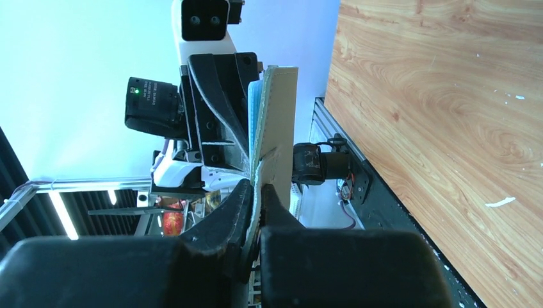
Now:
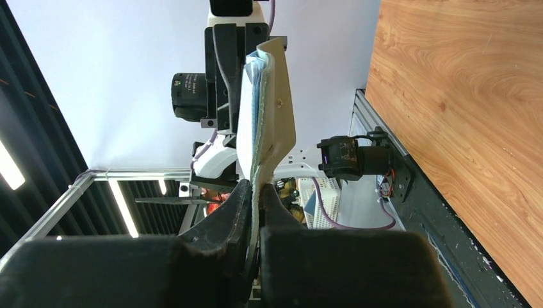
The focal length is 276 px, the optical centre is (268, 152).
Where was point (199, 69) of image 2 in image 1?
[159, 74]
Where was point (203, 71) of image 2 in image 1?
[163, 76]
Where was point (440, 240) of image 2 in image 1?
hidden
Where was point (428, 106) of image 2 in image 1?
[383, 115]
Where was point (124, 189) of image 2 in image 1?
[68, 201]
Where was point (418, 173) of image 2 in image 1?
[375, 177]
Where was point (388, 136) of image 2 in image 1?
[347, 142]
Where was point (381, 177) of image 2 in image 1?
[342, 181]
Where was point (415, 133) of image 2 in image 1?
[372, 140]
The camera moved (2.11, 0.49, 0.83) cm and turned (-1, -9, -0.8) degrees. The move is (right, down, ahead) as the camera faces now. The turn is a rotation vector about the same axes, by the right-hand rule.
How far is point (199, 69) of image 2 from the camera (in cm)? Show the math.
Match in image 1: (159, 74)
Lens distortion: small
Without the rotation = (159, 74) rotated by (1, 9, 0.8) degrees = (207, 71)
Shift in x = 207 - 199 = 8 px, too small to triangulate
Estimated depth ≈ 77.8 cm
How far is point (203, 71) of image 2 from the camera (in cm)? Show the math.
Match in image 1: (163, 76)
Lens distortion: small
Without the rotation = (163, 76) rotated by (1, 9, 0.8) degrees = (211, 73)
Shift in x = 211 - 203 = 8 px, too small to triangulate
Estimated depth ≈ 78.1 cm
